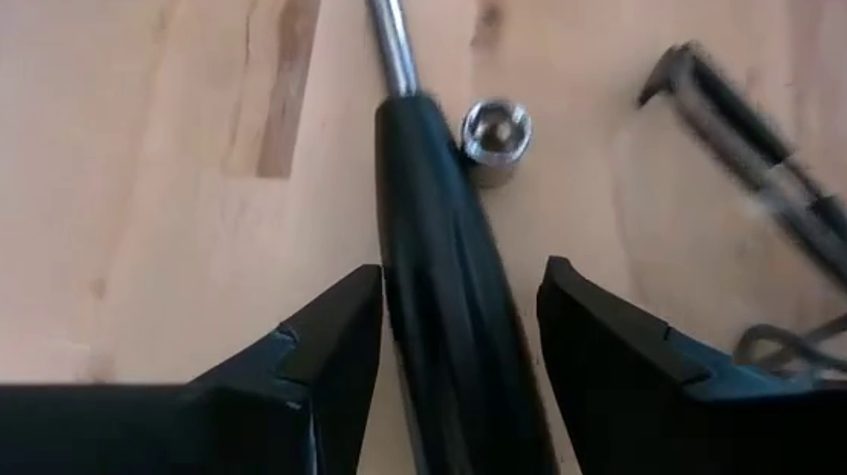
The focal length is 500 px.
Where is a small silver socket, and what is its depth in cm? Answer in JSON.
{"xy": [494, 132], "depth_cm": 11.6}
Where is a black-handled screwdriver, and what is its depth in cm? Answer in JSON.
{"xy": [445, 309], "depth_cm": 9.9}
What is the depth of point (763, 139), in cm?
12.4
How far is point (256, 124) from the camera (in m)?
0.138
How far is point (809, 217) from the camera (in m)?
0.119
